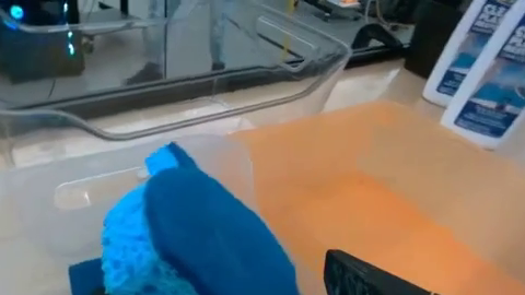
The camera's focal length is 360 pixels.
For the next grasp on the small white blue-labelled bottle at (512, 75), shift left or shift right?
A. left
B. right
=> B
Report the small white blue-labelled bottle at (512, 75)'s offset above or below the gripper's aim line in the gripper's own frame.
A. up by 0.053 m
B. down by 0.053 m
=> A
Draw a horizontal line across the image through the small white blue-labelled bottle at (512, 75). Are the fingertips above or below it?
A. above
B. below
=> B
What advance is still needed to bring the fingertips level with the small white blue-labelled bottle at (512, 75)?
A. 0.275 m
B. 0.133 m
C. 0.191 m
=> A
